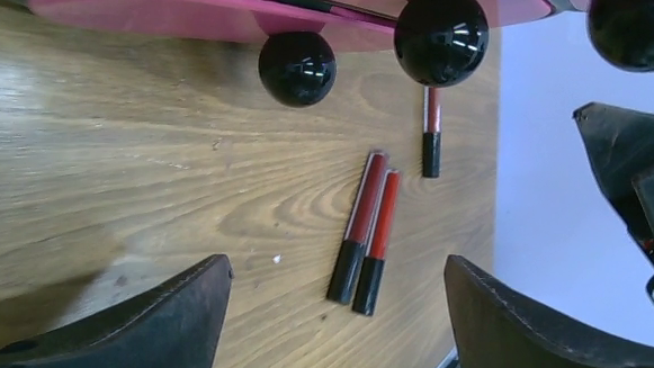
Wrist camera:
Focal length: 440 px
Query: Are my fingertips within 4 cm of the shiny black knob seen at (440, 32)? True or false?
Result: false
